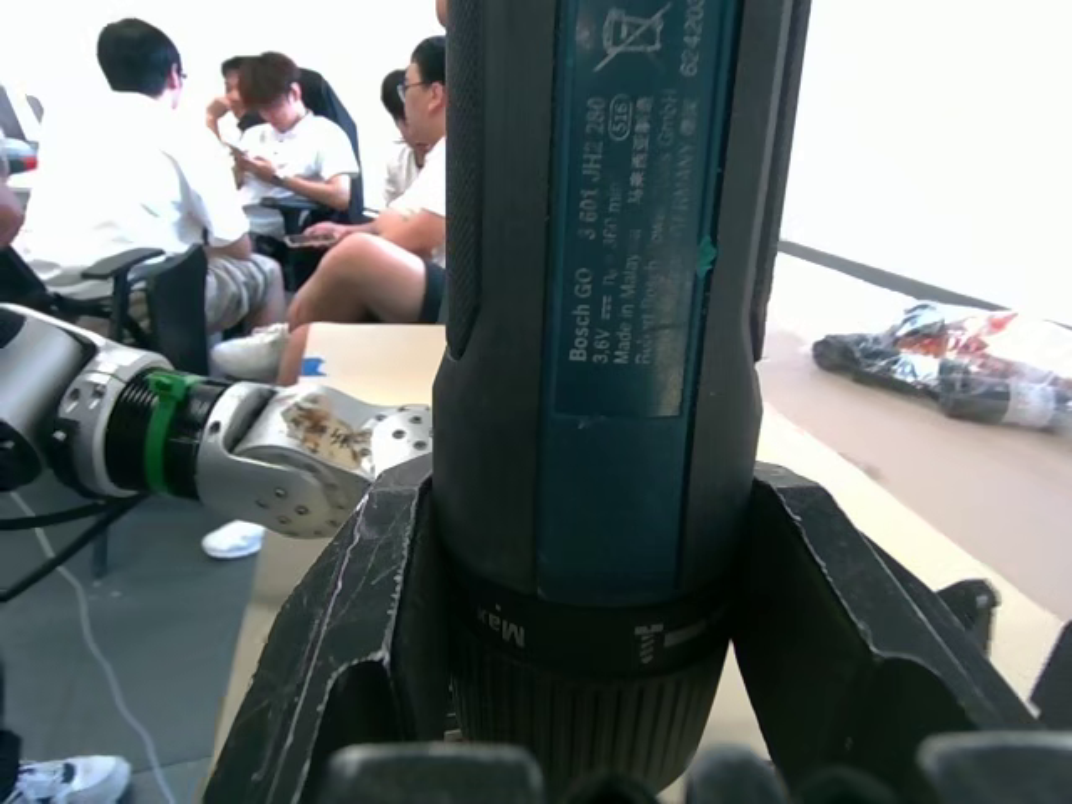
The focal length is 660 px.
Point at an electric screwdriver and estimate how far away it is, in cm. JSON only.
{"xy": [620, 138], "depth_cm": 5.8}
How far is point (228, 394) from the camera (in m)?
0.26
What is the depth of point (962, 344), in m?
0.61
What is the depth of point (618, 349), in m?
0.06
